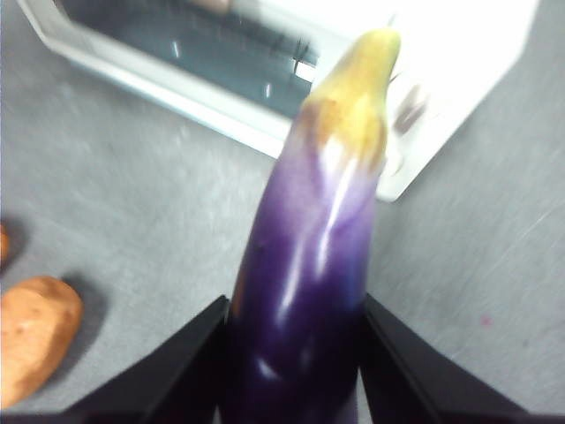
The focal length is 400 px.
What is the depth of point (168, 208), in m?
0.355
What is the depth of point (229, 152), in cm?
38.2
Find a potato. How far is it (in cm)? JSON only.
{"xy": [31, 336], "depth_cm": 26.2}
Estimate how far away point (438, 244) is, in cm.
37.0
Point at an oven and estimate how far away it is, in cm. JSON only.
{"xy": [441, 79], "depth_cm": 21.9}
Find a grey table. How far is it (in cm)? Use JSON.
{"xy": [133, 177], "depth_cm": 36.3}
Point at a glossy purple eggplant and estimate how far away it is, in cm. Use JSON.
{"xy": [305, 266], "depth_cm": 8.7}
